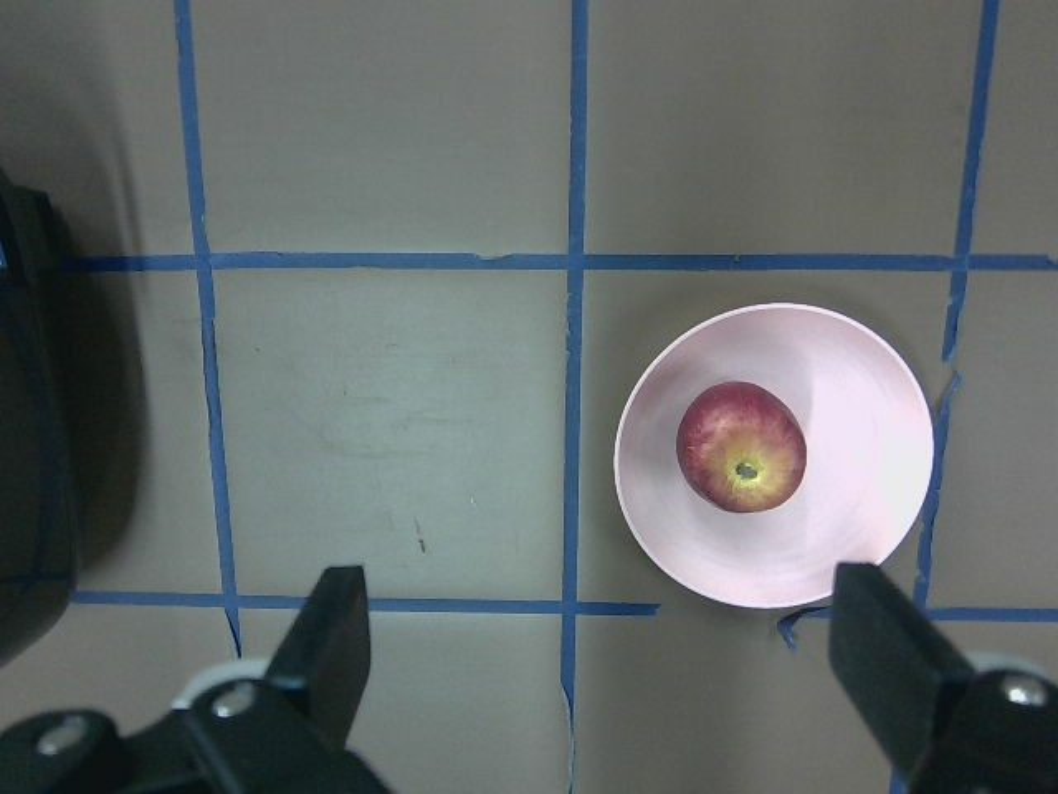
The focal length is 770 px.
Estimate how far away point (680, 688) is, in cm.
54.7
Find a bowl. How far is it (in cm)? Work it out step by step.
Pixel: (850, 389)
Edges: (637, 540), (909, 367)
Size in pixels = sqrt((909 - 637)^2 + (540 - 367)^2) = 322 px
True size ≈ 19.7 cm
Distance = focal length * true size / size in pixels = 770 * 19.7 / 322 = 47.1 cm
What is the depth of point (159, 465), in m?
0.524
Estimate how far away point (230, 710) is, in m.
0.096
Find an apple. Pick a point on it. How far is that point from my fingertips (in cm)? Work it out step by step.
Where the fingertips would meet: pixel (597, 582), depth ≈ 15.9 cm
Apple: pixel (739, 439), depth ≈ 43.4 cm
Ahead = object depth - fingertip depth = 43.4 - 15.9 = 27.5 cm
Right of the fingertips ≈ 9.9 cm
Down from the fingertips ≈ -1.3 cm
Distance = sqrt(ahead^2 + right^2 + down^2) = sqrt(27.5^2 + 9.9^2 + (-1.3)^2) = 29.3 cm
